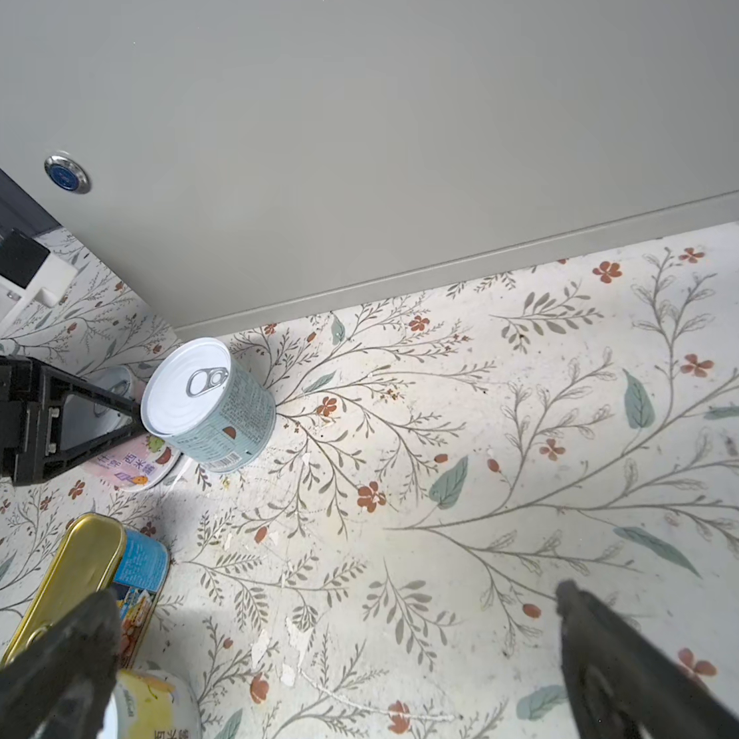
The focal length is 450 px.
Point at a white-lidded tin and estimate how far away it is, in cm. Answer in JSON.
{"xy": [208, 408], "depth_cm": 29.4}
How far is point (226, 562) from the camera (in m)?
0.299
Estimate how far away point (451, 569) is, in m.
0.241
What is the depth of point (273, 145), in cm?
26.7
